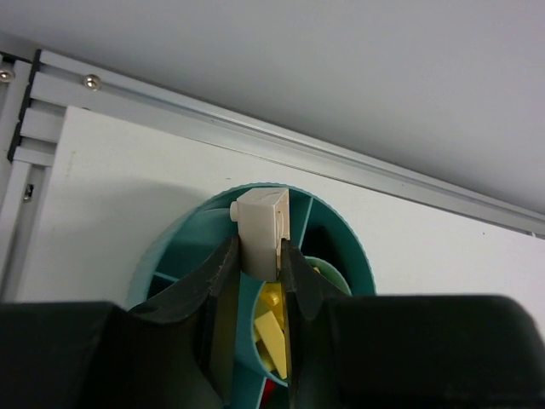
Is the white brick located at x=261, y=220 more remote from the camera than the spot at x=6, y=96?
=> no
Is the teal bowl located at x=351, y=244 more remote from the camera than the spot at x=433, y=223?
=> no
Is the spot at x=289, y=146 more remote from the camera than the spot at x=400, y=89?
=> yes
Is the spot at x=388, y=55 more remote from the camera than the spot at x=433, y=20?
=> yes
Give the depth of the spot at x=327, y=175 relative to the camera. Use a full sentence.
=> The spot at x=327, y=175 appears at a camera distance of 13.9 in.
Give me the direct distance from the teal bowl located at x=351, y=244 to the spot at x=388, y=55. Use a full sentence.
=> Measured point to point, the teal bowl located at x=351, y=244 and the spot at x=388, y=55 are 5.9 in apart.
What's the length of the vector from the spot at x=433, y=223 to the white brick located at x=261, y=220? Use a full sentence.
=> The vector from the spot at x=433, y=223 to the white brick located at x=261, y=220 has a length of 13.7 in.
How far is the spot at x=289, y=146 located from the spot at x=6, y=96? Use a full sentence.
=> The vector from the spot at x=289, y=146 to the spot at x=6, y=96 has a length of 9.3 in.
